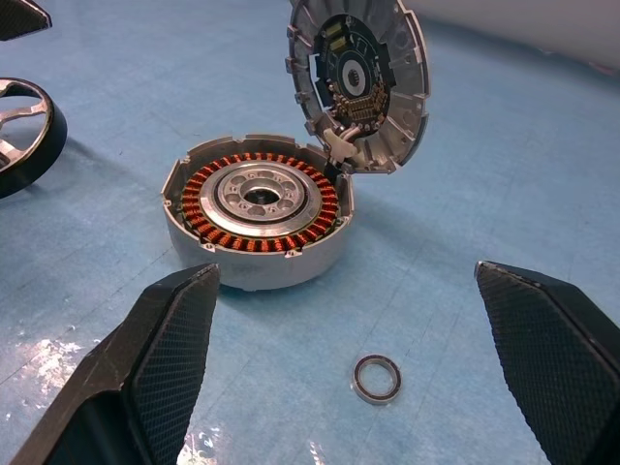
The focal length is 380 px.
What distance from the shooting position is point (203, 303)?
0.298 feet

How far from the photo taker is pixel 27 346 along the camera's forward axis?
16.6 centimetres

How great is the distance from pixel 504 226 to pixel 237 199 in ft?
0.603

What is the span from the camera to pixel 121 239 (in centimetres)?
21.2

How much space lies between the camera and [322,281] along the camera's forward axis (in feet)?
0.689

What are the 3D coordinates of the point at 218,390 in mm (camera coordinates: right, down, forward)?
(-37, 67, 161)

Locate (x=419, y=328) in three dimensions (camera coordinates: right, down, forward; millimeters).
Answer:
(60, 50, 198)

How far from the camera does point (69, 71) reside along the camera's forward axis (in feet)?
1.110

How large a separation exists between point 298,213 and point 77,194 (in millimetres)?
140

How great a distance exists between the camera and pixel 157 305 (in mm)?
74

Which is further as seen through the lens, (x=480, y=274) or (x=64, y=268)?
(x=64, y=268)

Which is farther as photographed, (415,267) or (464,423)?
(415,267)

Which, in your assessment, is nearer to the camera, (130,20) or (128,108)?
(128,108)

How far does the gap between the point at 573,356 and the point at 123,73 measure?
38.7cm

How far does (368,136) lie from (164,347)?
15.5 cm

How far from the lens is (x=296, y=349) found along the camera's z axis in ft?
0.589

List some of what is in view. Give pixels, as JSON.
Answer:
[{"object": "small loose metal ring", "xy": [377, 379]}]

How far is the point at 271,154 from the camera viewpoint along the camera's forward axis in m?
0.233
